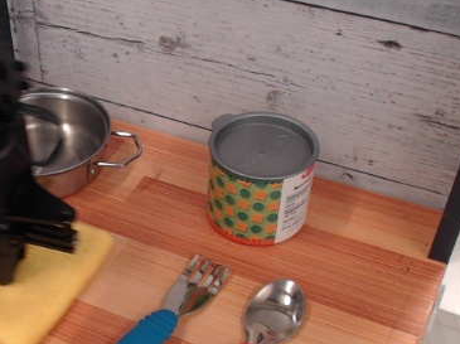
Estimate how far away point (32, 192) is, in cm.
43.4
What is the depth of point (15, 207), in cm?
42.6
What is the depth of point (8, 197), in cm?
42.5
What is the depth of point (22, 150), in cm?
43.0
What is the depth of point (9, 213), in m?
0.42
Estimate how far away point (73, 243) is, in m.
0.44
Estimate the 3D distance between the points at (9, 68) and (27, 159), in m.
0.07
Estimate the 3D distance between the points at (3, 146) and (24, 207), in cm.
4.5
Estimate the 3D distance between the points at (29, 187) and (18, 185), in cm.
0.6
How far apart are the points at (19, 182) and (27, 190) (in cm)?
0.7
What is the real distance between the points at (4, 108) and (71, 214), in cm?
7.4
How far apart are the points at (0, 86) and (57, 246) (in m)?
0.11
